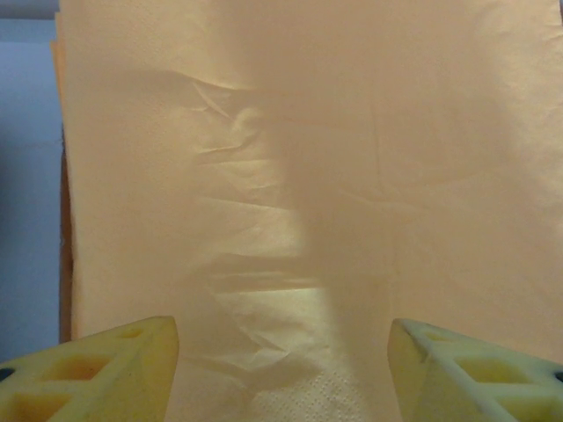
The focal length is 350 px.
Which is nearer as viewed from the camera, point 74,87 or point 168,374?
point 168,374

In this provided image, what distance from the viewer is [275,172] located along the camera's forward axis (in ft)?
0.44

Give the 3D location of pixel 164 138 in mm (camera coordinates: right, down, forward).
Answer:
(-44, -27, 130)

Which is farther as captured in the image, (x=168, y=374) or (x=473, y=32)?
(x=473, y=32)

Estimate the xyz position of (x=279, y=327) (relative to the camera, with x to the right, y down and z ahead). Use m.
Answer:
(0.000, 0.042, 0.125)

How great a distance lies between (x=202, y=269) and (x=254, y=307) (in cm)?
2.3

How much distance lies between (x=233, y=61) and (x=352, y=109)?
0.05m

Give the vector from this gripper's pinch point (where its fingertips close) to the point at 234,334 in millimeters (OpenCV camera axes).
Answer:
(-18, 11, 30)

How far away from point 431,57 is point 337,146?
0.05 meters

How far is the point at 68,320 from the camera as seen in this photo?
0.404 ft

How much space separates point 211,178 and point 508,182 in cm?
11.4

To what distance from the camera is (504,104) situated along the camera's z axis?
13.6 centimetres

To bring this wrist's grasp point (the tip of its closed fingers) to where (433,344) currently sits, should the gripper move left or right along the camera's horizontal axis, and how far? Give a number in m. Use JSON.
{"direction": "right", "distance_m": 0.032}

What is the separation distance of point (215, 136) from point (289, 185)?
3.4 centimetres

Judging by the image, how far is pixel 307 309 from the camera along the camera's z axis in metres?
0.13

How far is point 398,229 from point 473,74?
0.231ft

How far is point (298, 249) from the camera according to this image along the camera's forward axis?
130mm

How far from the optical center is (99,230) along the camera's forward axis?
125mm

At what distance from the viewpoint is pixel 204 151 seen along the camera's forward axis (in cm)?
13.2

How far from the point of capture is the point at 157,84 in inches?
5.19

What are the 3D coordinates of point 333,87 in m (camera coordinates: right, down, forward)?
(0.022, -0.049, 0.138)

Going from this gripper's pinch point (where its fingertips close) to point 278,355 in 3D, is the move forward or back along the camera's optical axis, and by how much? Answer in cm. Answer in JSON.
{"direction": "forward", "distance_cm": 2.9}

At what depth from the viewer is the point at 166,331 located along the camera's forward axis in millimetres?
86

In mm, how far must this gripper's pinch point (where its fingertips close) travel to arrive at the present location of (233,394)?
44

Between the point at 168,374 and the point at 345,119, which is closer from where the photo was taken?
the point at 168,374
